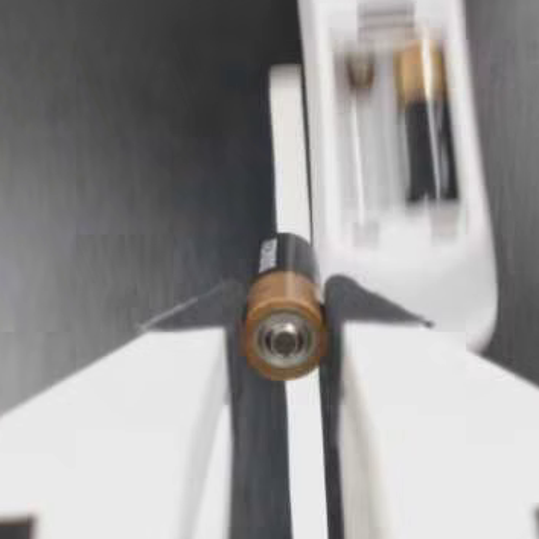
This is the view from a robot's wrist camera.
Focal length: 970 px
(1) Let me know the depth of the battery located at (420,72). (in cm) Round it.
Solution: 26 centimetres
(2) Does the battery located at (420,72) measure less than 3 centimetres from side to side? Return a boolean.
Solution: true
